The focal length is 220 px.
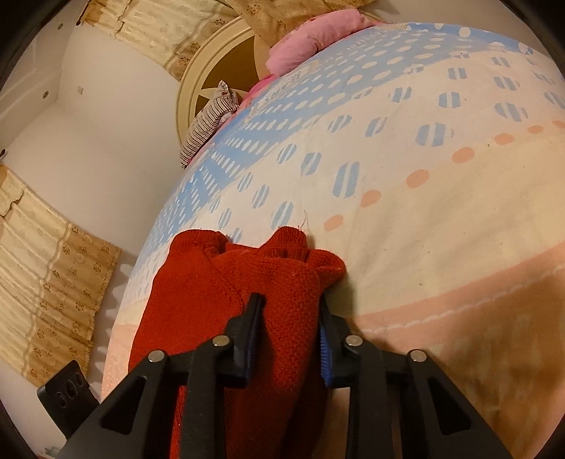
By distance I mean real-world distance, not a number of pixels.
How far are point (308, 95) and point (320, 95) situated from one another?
2.29 inches

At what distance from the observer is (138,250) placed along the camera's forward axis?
65.90 inches

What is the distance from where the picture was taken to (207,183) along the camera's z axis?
480 millimetres

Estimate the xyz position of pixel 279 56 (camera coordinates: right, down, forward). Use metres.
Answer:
(-0.022, -0.843, 0.712)

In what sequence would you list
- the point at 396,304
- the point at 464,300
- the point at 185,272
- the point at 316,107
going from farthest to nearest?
the point at 316,107 → the point at 185,272 → the point at 396,304 → the point at 464,300

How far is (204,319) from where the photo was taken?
135 millimetres

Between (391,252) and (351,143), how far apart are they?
0.110 metres

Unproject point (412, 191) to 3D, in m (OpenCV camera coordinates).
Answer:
(0.071, -0.029, 0.104)

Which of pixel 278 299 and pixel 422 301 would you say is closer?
pixel 422 301

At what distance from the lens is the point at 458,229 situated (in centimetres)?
7.7

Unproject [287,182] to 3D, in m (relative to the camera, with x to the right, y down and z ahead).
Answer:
(0.003, -0.060, 0.206)

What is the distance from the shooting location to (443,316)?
6.7 centimetres

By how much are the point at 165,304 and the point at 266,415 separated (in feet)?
0.470

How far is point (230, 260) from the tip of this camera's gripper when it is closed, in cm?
4.9

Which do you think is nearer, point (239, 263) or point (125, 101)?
point (239, 263)

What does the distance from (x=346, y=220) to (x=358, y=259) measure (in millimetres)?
30

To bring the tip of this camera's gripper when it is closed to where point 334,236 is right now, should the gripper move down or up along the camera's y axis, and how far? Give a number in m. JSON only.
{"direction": "up", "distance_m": 0.041}

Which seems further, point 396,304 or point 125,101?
point 125,101

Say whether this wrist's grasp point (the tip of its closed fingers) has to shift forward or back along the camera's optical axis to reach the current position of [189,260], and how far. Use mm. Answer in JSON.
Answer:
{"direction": "forward", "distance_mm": 59}

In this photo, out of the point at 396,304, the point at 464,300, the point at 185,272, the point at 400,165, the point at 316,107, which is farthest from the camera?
the point at 316,107

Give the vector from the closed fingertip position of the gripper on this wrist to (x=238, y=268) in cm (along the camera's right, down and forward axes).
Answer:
(-3.0, -2.1, 0.4)

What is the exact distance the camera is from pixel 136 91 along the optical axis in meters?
1.177

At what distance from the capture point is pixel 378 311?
0.090 m

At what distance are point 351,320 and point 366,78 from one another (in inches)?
11.70

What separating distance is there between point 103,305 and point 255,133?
1814mm

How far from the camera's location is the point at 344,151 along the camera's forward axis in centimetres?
16.5

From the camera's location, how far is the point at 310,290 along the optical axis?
97 millimetres
